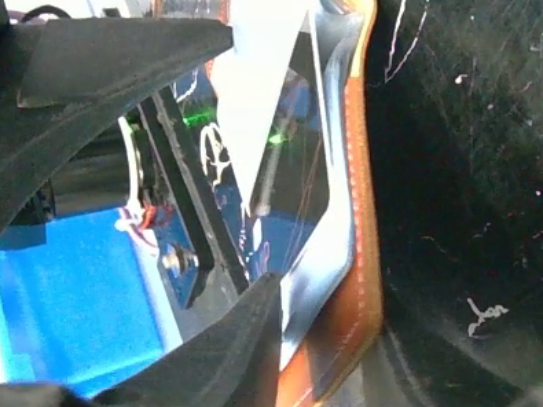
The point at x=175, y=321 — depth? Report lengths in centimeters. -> Estimated at 43.0 centimeters.
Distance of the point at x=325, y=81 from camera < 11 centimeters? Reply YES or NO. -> NO
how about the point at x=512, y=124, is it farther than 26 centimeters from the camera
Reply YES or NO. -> NO
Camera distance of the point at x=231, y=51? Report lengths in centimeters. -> The point at x=231, y=51 sits about 22.0 centimeters away.
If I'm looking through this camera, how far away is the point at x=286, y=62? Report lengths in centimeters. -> Somewhere near 17.4 centimeters.
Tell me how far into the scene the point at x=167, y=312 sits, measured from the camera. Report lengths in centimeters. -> Maybe 44.2 centimeters.
